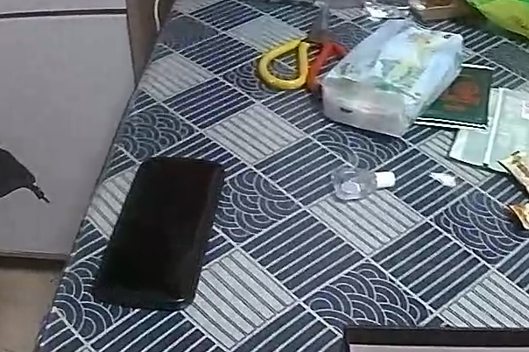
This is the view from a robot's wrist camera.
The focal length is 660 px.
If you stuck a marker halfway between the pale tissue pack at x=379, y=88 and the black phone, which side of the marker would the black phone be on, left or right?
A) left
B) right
A)
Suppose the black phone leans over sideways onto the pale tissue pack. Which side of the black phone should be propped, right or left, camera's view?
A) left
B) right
B)
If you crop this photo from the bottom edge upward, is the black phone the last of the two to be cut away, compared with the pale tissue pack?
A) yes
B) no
B)
